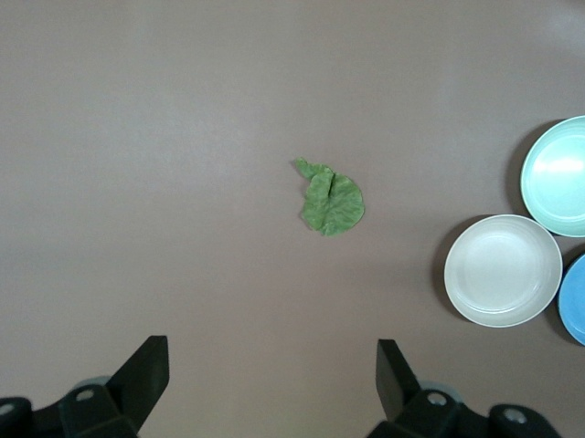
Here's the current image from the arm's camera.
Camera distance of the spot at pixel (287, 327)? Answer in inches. Roughly 25.6 inches
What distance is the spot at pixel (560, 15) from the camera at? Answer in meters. Roughly 0.568 meters
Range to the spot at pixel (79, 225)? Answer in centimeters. Roughly 63.8 centimeters
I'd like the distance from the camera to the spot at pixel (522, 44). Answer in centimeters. Roughly 57.5 centimeters
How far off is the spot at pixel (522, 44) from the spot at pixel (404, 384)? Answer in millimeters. Roughly 666 millimeters
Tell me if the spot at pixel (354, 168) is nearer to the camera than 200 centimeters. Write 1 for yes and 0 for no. 1
